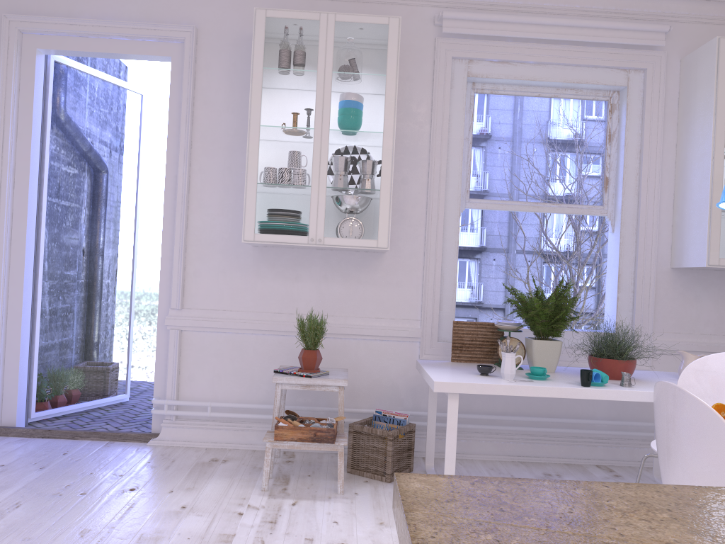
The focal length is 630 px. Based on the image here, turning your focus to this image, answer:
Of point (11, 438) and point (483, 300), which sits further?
point (483, 300)

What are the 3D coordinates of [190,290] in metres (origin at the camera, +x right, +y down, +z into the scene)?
(-1.06, 0.12, 3.86)

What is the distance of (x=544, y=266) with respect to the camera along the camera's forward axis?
7.29 meters

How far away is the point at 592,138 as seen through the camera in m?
4.08

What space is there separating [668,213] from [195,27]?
3.14m

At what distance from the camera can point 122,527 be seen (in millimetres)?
2588

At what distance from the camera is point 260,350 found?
12.7 feet

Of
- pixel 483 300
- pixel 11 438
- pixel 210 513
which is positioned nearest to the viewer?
pixel 210 513

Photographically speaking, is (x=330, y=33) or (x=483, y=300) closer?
(x=330, y=33)

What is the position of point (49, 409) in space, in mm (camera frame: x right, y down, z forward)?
(-2098, 920, 4215)

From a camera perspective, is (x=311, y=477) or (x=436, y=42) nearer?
(x=311, y=477)

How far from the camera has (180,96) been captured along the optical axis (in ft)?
12.8

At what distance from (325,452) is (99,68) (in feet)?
12.2

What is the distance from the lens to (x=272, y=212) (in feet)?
11.4

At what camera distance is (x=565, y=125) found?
13.4ft

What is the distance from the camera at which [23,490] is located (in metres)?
2.94

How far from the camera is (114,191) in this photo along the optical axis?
15.2 ft

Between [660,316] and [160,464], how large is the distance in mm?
3115

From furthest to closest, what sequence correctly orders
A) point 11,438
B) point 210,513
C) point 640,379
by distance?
point 11,438 > point 640,379 > point 210,513

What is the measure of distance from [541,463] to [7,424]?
3.29 meters

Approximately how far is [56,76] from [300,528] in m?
3.31

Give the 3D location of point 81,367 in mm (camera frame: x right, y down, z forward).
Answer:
(-1987, 674, 4444)

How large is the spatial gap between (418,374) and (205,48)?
240cm
